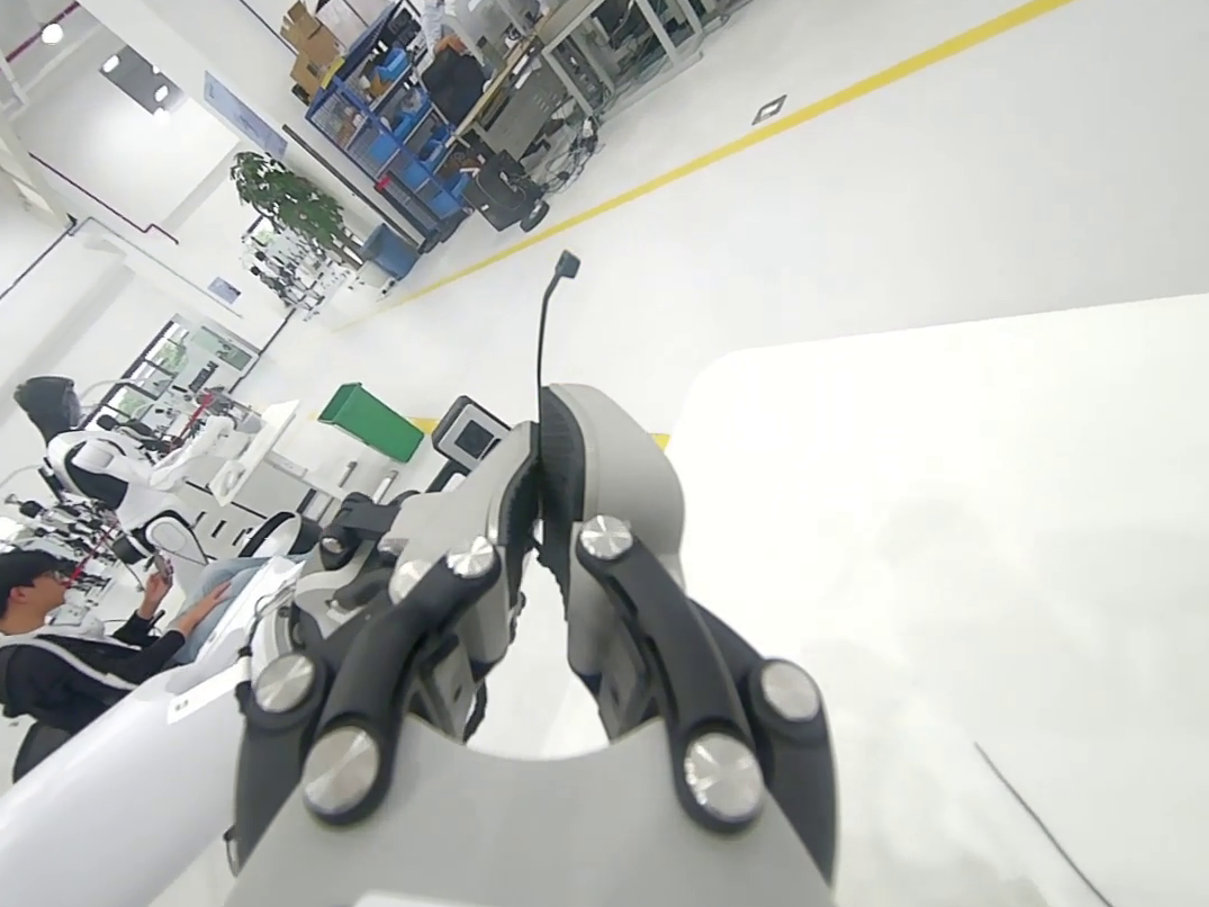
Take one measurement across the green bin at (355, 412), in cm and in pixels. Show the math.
Real size ≈ 48.4 cm
Opposite edges: (332, 398), (418, 443)
Apparent size = √((418 - 332)² + (443 - 398)²) = 97 px
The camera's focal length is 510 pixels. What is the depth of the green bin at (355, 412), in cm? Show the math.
Depth = focal length × real size / apparent size = 510 × 48.4 / 97 = 254.5 cm
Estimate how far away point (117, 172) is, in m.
5.70
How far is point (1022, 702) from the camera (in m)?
0.25
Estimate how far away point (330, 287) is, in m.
5.77
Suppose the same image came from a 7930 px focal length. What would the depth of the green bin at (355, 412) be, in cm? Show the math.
Depth = focal length × real size / apparent size = 7930 × 48.4 / 97 = 3956.8 cm
